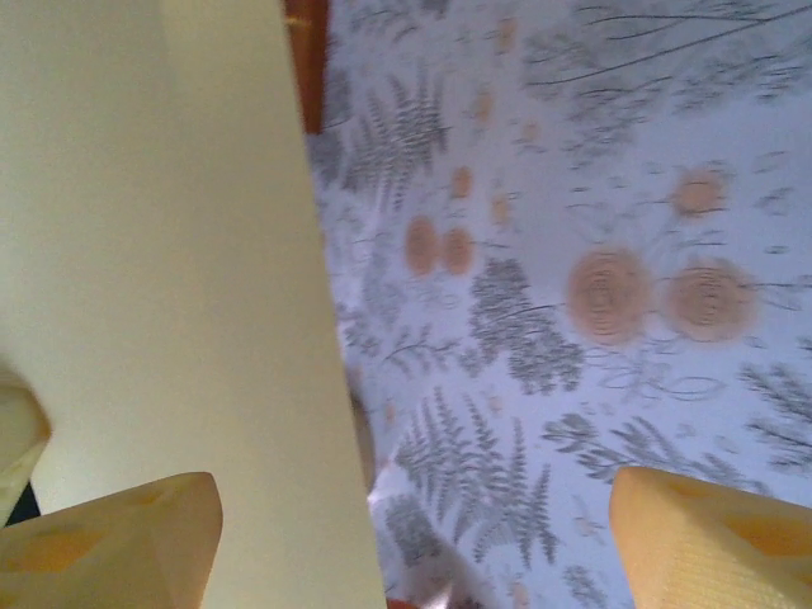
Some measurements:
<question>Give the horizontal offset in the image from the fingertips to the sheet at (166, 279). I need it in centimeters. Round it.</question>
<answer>The arm's lateral step to align the jaws with the sheet at (166, 279) is 6cm to the left.</answer>
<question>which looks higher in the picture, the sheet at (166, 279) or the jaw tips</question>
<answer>The sheet at (166, 279) is higher in the picture.</answer>
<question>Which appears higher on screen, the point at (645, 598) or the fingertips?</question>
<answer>The fingertips are higher in the frame.</answer>
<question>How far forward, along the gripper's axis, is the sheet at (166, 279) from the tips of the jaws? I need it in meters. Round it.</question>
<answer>Along where the gripper points, the separation between its tips and the sheet at (166, 279) is 0.05m.</answer>
